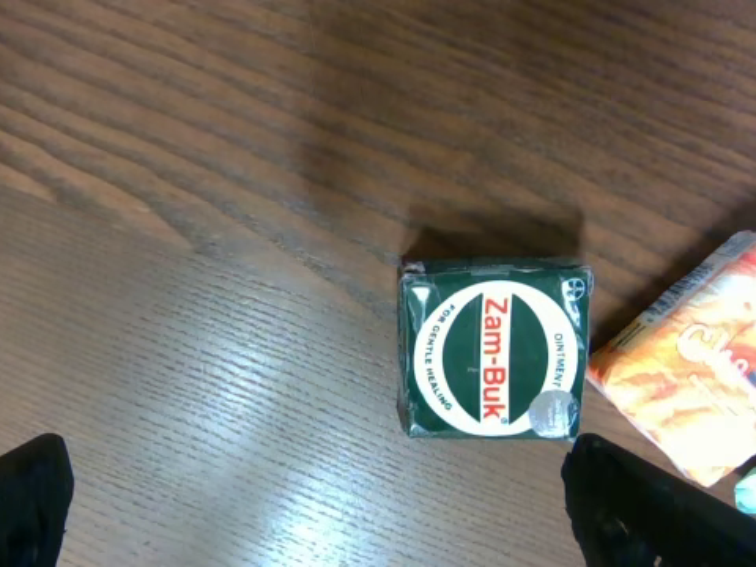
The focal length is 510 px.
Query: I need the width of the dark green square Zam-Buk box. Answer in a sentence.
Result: The width across the dark green square Zam-Buk box works out to 6.2cm.
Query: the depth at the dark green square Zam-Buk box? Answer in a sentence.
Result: From the look of it, the dark green square Zam-Buk box is 17.2cm from the camera.
